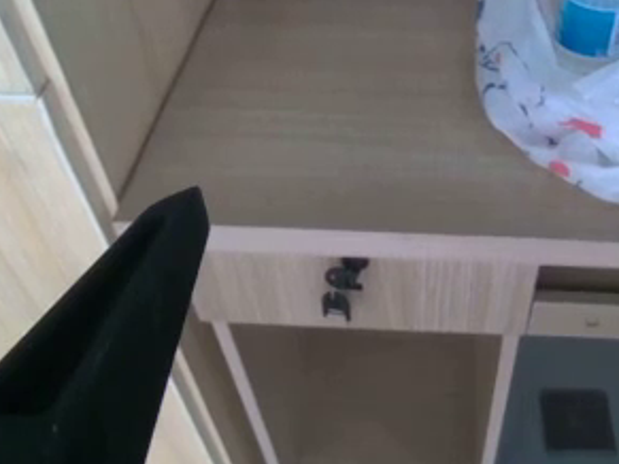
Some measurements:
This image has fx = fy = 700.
For the spot at (222, 409) versus the spot at (7, 326), the deeper object is the spot at (222, 409).
The 3D distance between the spot at (247, 196) and the spot at (222, 409) comes to 13.6 inches.
Relative to the camera, the spot at (326, 181) sits at a depth of 21.3 inches.
Relative to the camera, the spot at (437, 399) sits at a depth of 39.1 inches.
The spot at (247, 196) lies at roughly 21.2 inches from the camera.
